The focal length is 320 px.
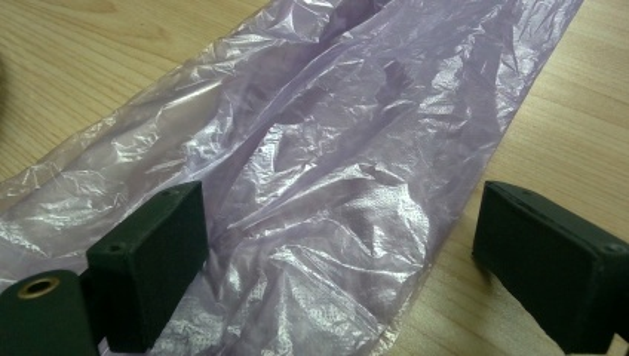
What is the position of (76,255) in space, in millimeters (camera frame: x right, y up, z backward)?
(-67, -22, -90)

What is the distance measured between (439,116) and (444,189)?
31 mm

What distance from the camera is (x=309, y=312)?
90 mm

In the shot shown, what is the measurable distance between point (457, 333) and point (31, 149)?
0.16m

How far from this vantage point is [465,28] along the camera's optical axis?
0.15m

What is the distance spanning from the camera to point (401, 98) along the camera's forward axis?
0.13 meters

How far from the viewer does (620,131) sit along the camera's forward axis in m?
0.12

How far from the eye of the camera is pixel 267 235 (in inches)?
4.00

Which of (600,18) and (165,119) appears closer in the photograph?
(165,119)

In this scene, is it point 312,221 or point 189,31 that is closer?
point 312,221

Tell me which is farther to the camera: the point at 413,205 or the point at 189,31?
the point at 189,31

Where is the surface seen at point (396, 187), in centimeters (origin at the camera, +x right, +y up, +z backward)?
(2.8, -0.3, -10.8)

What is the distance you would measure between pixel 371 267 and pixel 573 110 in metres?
0.10

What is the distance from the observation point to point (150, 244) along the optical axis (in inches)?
2.46

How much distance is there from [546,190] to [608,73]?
0.227ft

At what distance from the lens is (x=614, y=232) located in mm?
100

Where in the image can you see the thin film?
(327, 186)

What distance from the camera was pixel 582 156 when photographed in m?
0.11
